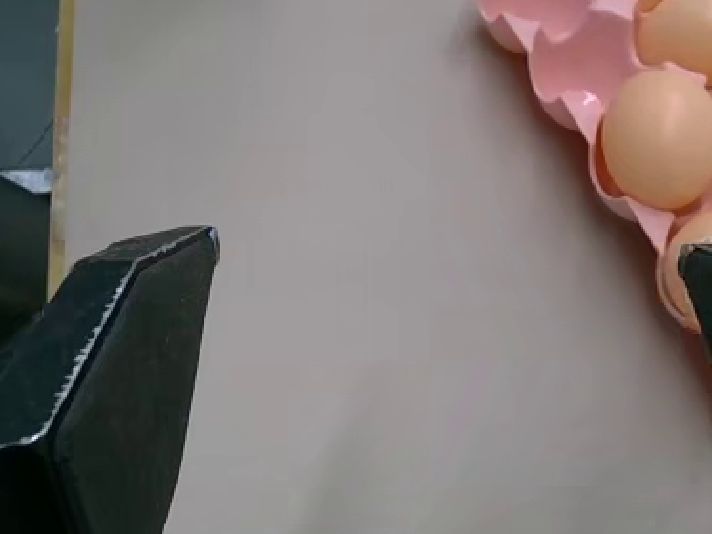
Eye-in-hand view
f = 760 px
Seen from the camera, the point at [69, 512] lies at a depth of 61 mm.
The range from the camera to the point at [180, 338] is 88 mm.
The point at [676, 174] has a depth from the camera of 233 mm.
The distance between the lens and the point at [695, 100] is 237 mm.
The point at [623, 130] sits 241 mm from the camera.
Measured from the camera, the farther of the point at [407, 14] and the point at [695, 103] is the point at [407, 14].
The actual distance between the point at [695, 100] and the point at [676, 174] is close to 27 mm.
